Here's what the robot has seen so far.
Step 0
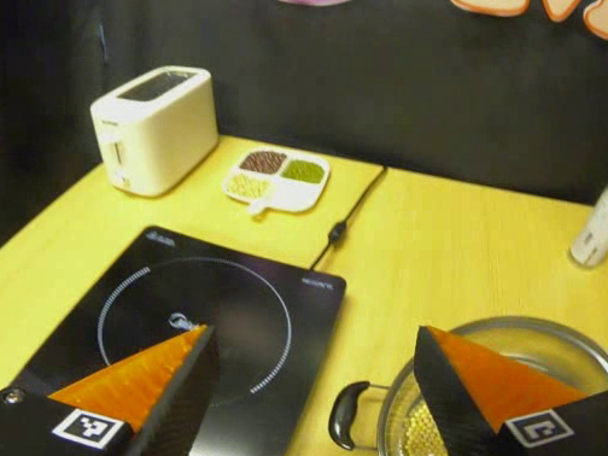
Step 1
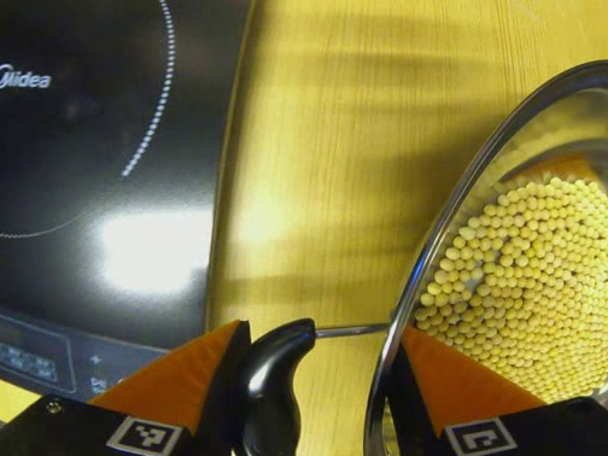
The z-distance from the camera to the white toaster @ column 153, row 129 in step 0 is 0.513 m.
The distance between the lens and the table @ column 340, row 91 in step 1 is 0.233 m.
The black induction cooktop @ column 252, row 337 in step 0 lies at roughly 0.363 m from the camera.
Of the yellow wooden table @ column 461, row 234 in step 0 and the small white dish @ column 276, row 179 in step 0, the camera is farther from the small white dish.
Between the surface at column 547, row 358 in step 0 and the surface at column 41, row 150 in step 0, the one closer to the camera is the surface at column 547, row 358 in step 0.
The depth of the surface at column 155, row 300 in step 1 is 0.187 m.
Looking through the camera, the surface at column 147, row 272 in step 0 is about 0.416 m away.
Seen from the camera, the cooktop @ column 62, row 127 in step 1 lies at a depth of 0.176 m.
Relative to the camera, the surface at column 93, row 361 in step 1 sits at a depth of 0.187 m.
